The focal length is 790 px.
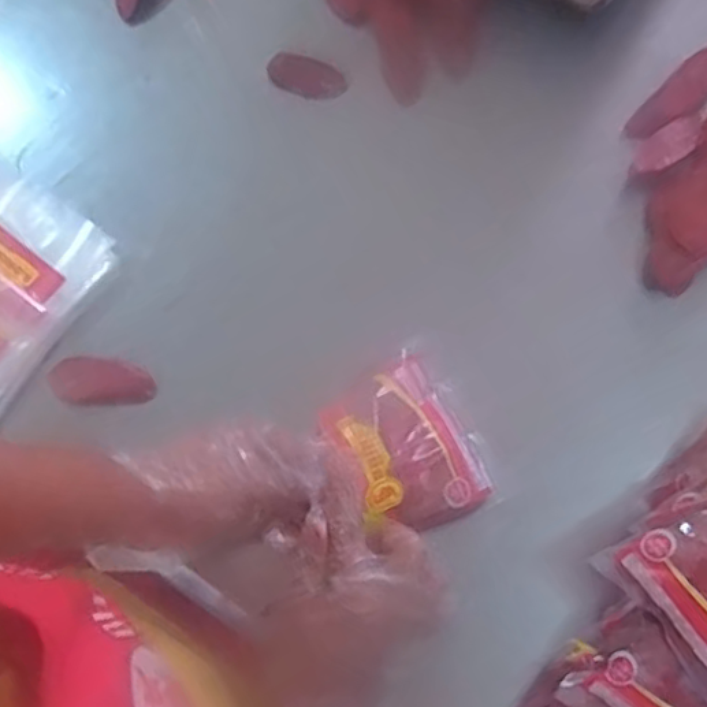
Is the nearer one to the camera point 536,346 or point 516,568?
point 516,568

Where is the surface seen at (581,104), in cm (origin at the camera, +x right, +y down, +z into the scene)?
(19.7, -21.2, 68.6)

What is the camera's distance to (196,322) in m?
0.685

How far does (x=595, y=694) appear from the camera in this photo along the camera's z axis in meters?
0.501

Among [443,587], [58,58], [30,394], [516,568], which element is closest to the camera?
[443,587]

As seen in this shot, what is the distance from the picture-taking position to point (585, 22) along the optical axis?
0.697 metres

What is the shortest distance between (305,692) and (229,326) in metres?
0.316

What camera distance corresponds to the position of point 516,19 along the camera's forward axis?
0.695 m

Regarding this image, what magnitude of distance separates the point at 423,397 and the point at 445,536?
0.364 feet

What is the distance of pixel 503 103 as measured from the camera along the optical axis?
0.704m

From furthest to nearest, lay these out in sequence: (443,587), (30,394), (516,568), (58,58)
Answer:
(58,58) → (30,394) → (516,568) → (443,587)

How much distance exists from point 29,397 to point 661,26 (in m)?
0.623

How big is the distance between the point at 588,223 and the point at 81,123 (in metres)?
0.463

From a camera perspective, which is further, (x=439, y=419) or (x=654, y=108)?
(x=654, y=108)

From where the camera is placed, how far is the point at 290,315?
2.261ft

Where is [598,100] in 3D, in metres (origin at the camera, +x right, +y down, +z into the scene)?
(0.211, -0.216, 0.685)

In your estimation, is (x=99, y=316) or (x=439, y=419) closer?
(x=439, y=419)

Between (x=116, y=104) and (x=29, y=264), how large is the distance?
17.7cm

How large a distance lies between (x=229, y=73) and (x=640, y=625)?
1.937ft

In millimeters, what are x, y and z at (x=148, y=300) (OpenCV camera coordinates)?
(-172, -43, 683)

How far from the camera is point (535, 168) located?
0.689 meters

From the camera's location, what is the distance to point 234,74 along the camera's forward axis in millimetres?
755

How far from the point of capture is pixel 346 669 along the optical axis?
50.1cm
